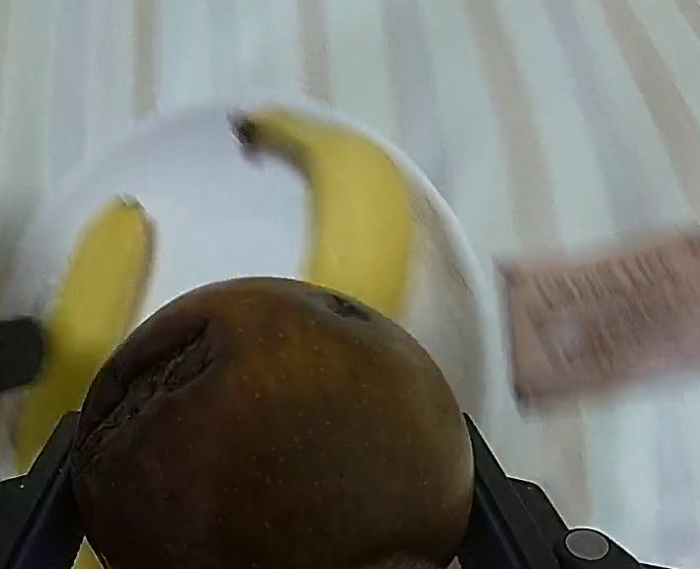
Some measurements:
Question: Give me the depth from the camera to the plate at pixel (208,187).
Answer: It's about 25.2 centimetres away.

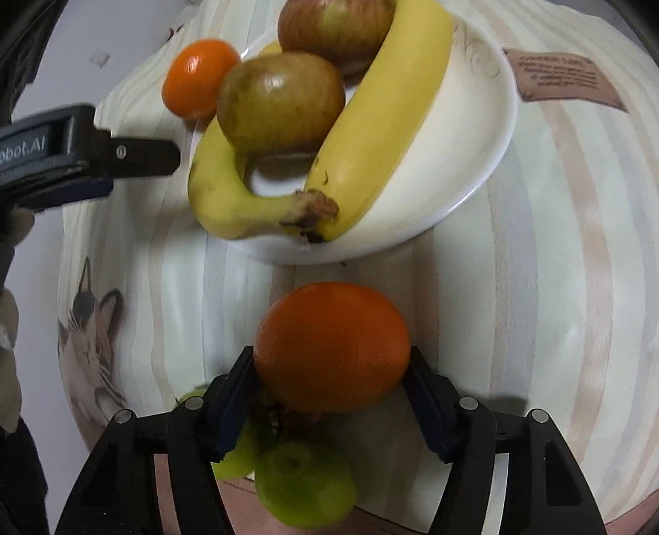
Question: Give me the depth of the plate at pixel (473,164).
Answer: It's about 8.9 centimetres away.

